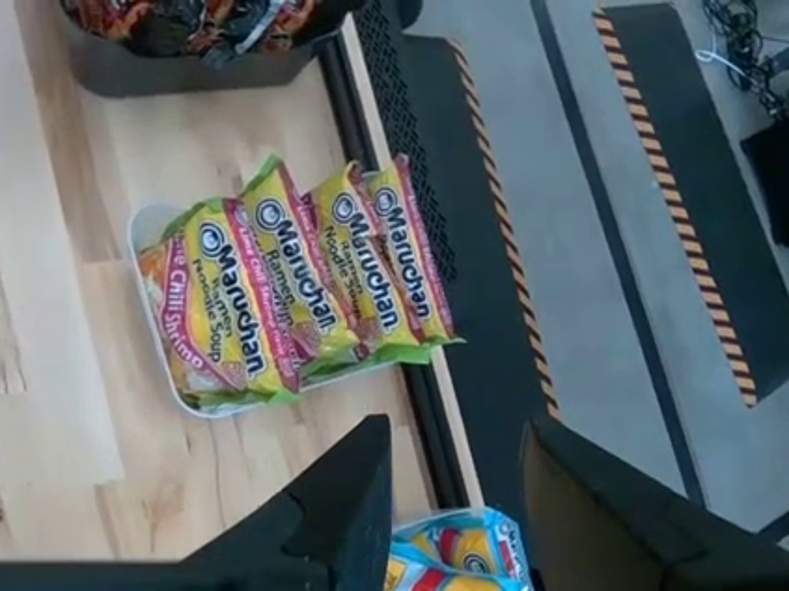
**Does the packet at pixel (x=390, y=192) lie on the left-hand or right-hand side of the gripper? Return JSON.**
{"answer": "left"}

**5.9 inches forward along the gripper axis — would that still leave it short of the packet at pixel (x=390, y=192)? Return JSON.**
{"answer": true}

